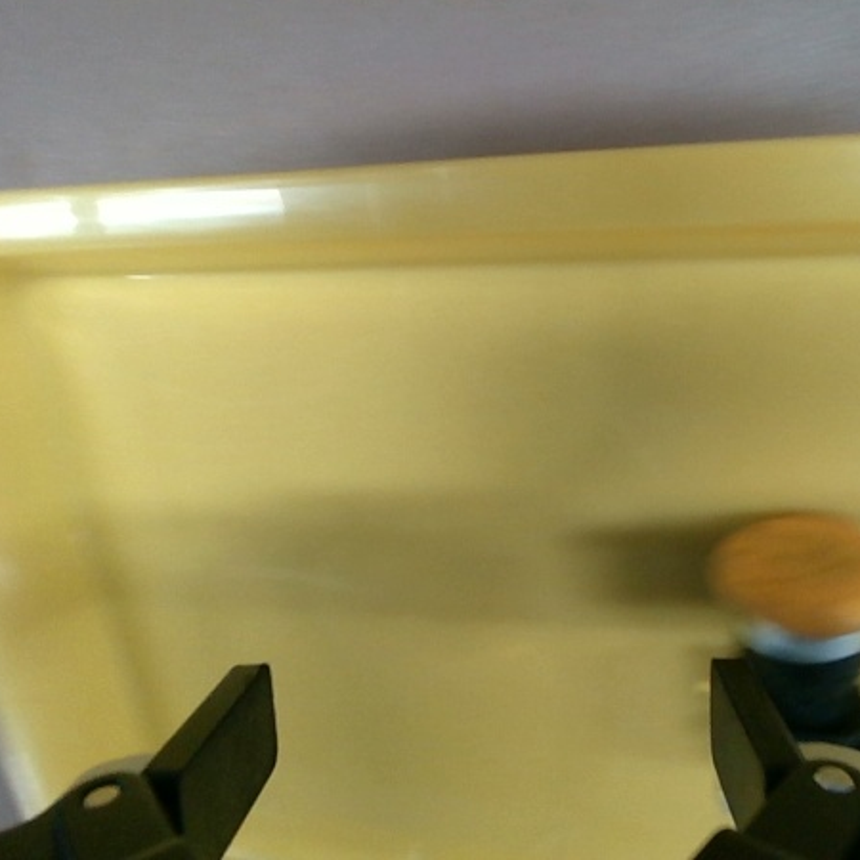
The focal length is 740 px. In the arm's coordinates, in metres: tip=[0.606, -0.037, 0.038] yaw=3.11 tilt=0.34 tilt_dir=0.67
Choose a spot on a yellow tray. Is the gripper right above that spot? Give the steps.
Yellow tray: at (408, 434)
Going straight down, the gripper lands at: (540, 574)
Gap right in the picture ≈ -0.035 m
Gap up in the picture ≈ 0.038 m
Picture right, in the arm's axes = (cos(yaw), sin(yaw)) = (cos(3.11), sin(3.11)) = (-1.000, 0.032)
Picture up, in the arm's axes = (-sin(yaw), cos(yaw)) = (-0.032, -1.000)
Move = gap right × picture right + gap up × picture up = -0.035 × (-1.000, 0.032) + 0.038 × (-0.032, -1.000) = (0.034, -0.039) m
Goal = tip + move = (0.606, -0.037) + (0.034, -0.039) = (0.640, -0.076) m
Distance to move = √(0.034² + (-0.039)²) = 0.052 m
Lined up (within 0.02 m)? 0.052 ≥ 0.02, so no
